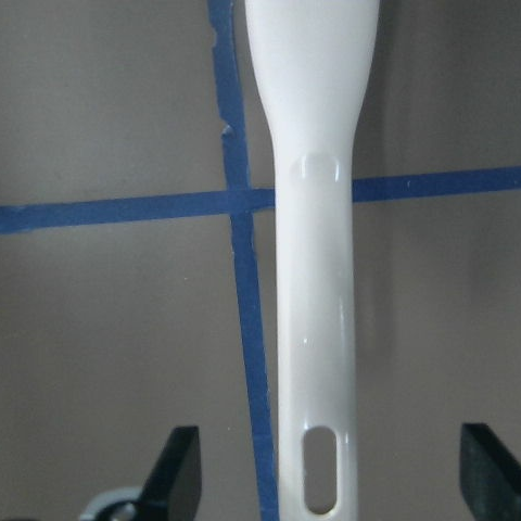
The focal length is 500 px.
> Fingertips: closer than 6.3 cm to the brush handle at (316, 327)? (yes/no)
Yes
